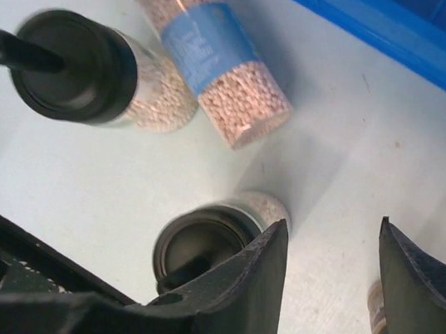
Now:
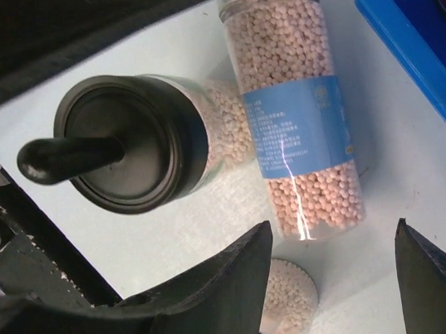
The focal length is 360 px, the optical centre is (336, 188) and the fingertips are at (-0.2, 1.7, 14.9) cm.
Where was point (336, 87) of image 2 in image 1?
[231, 12]
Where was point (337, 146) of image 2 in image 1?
[243, 49]
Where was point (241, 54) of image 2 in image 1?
[151, 10]
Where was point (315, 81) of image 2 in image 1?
[209, 5]
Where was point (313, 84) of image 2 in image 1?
[208, 7]
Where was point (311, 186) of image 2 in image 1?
[236, 89]
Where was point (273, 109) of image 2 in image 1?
[183, 32]
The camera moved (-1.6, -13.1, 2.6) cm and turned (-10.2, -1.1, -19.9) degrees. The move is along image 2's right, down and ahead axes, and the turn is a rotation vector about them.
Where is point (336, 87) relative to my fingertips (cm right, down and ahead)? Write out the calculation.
Match in image 1: (231, 12)
Lens distortion: small
Without the rotation = (231, 12) rotated by (10.2, 1.1, 19.9) degrees = (312, -102)
Shift in y = -102 − 87 = -189 px
Pixels from centre = -102 − 188 = -290 px
Depth = (focal length × move down − pixels from centre × move ahead) ÷ shift = (360 × (-13.1) − (-290) × 2.6) ÷ (-189) = (-4716 − (-754)) ÷ (-189) = -3962 ÷ (-189) = 21.0 cm
Right of the camera = (x − centre x) × depth ÷ focal length = (336 − 336) × 21.0 ÷ 360 = 0.0 cm
Down from the camera = (y − centre y) × depth ÷ focal length = (87 − 188) × 21.0 ÷ 360 = -5.9 cm
From the fingertips = (right, down, depth) − fingertips = (0.0, -5.9, 21.0) − (-0.2, 1.7, 14.9) = (0.2, -7.6, 6.1) cm
Between the fingers? no
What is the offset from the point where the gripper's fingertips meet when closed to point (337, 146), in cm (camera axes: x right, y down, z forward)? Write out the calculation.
Match in image 1: (243, 49)
Lens distortion: small
Without the rotation = (243, 49) rotated by (10.2, 1.1, 19.9) degrees = (311, -55)
Shift in y = -55 − 146 = -201 px
Pixels from centre = -55 − 188 = -243 px
Depth = (focal length × move down − pixels from centre × move ahead) ÷ shift = (360 × (-13.1) − (-243) × 2.6) ÷ (-201) = (-4716 − (-631.8)) ÷ (-201) = -4084.2 ÷ (-201) = 20.3 cm
Right of the camera = (x − centre x) × depth ÷ focal length = (337 − 336) × 20.3 ÷ 360 = 0.1 cm
Down from the camera = (y − centre y) × depth ÷ focal length = (146 − 188) × 20.3 ÷ 360 = -2.4 cm
From the fingertips = (right, down, depth) − fingertips = (0.1, -2.4, 20.3) − (-0.2, 1.7, 14.9) = (0.3, -4.1, 5.4) cm
Between the fingers? no
